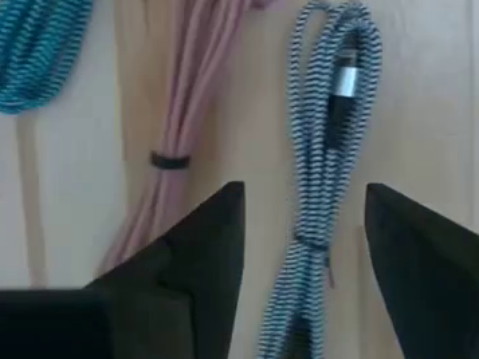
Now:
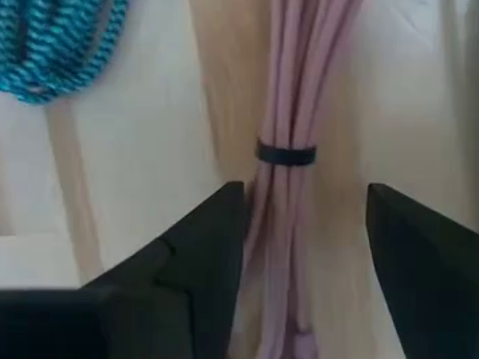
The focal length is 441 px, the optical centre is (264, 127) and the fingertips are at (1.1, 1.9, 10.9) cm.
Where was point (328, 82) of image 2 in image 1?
[201, 114]
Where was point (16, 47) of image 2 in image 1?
out of view
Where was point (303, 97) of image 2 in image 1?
[185, 124]
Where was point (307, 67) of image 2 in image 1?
[190, 105]
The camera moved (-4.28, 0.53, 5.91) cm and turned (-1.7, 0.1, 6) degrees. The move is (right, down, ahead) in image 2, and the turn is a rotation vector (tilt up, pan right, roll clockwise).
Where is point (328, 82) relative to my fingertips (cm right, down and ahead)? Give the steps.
Same point in image 1: (201, 114)
Lens distortion: small
Corrected for the turn = (201, 114) rotated by (1.7, -0.1, -6) degrees = (198, 108)
Disparity in x = 198 - 328 = -130 px
Pixels from centre = 198 - 264 = -66 px
Depth = (focal length * move right - pixels from centre * move ahead) / disparity = (441 * (-4.28) - (-66) * 5.91) / (-130) = (-1887.48 - (-390.06)) / (-130) = -1497.42 / (-130) = 11.5 cm
Right of the camera = (x - centre x) * depth / focal length = (328 - 264) * 11.5 / 441 = 1.7 cm
Down from the camera = (y - centre y) * depth / focal length = (82 - 127) * 11.5 / 441 = -1.2 cm
From the fingertips = (right, down, depth) - fingertips = (1.7, -1.2, 11.5) - (1.1, 1.9, 10.9) = (0.6, -3.1, 0.6) cm
Would the fingertips close on that exact spot? no
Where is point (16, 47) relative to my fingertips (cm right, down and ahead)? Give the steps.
Same point in image 1: out of view, so can't triangulate
Estimated depth: about 11.3 cm
Right of the camera = (x - centre x) * depth / focal length = (16 - 264) * 11.3 / 441 = -6.4 cm
Down from the camera = (y - centre y) * depth / focal length = (47 - 127) * 11.3 / 441 = -2.0 cm
From the fingertips = (right, down, depth) - fingertips = (-6.4, -2.0, 11.3) - (1.1, 1.9, 10.9) = (-7.5, -3.9, 0.4) cm
Would the fingertips close on that exact spot? no
